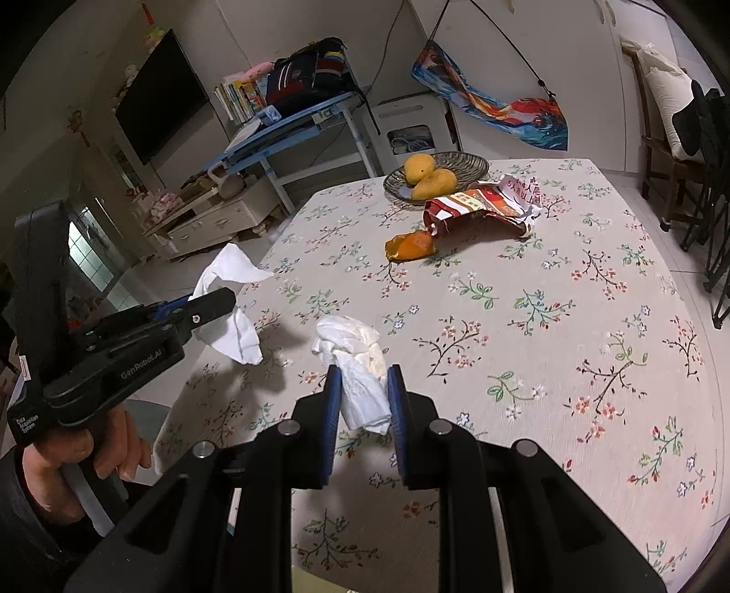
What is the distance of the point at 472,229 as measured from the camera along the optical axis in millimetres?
273

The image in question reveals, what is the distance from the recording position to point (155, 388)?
3.752 feet

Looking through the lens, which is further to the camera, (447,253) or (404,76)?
(404,76)

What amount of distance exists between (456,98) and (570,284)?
100.6 centimetres

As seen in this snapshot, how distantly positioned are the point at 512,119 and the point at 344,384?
3.735 ft

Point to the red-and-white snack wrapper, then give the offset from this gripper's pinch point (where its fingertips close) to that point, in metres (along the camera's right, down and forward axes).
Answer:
(479, 205), offset (0.098, -0.124, 0.090)

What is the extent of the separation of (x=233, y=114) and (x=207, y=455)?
5.564 feet

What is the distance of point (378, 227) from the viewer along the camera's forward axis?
1.103ft

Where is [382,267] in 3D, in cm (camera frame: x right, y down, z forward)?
(1.8, -3.9, 28.3)

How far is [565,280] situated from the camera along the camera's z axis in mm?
186

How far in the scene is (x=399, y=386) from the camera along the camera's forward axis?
3.90 inches

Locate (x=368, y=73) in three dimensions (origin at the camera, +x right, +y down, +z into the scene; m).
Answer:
(0.018, -1.119, 1.006)

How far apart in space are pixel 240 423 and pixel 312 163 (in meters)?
1.539

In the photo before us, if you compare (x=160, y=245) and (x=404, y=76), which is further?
(x=160, y=245)

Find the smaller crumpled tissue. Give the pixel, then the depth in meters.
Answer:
(359, 365), 0.118 meters

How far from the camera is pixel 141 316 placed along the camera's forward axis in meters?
0.158

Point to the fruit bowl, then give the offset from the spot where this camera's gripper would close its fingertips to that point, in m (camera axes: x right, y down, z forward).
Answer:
[474, 163], offset (0.153, -0.238, 0.210)

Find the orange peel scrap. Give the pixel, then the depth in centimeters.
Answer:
[408,246], 26.5 centimeters

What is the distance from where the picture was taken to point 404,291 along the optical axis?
248 mm

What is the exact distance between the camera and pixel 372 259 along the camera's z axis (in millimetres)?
297

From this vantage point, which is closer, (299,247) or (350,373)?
(350,373)
